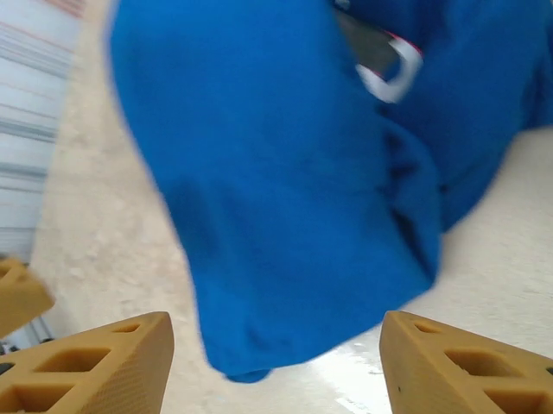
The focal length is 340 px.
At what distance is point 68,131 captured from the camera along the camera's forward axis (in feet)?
1.690

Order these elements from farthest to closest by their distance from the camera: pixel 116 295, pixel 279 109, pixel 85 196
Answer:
pixel 85 196
pixel 116 295
pixel 279 109

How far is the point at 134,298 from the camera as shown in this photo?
1.156 ft

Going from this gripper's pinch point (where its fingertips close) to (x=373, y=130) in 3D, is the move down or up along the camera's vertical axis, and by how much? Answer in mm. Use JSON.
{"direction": "up", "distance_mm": 63}

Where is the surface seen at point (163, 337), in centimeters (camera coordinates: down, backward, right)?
(3.5, -8.8, -2.9)

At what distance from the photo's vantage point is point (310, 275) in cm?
18.1

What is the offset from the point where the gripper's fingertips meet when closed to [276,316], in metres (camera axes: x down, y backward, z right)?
(0.035, -0.116, 0.001)

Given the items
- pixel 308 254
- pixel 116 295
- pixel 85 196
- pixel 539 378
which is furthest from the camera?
pixel 85 196

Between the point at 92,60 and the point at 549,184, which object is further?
the point at 92,60

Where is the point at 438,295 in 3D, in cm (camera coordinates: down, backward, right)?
(4.5, -16.8, 8.2)

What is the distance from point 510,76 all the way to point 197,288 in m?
0.225

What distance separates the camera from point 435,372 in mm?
64

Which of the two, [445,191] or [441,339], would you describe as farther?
[445,191]

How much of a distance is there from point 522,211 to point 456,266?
0.038 m

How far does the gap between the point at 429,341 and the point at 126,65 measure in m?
0.184

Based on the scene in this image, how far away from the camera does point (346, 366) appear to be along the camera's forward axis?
0.196 metres

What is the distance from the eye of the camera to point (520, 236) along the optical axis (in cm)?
14.9

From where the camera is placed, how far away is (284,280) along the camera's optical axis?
0.632 ft

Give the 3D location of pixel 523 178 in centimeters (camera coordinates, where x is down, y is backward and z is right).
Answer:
(-1.2, -15.0, 11.1)

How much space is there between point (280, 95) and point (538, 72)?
0.360ft

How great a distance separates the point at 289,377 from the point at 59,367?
0.587 ft

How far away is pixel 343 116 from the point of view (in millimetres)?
129

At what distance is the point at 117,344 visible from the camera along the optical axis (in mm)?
72

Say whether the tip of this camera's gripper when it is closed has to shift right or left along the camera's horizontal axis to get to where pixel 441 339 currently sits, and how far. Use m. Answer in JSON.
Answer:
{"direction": "right", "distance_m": 0.036}

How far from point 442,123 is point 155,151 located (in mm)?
151

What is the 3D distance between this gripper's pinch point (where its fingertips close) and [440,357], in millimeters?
42

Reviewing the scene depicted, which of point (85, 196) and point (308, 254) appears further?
point (85, 196)
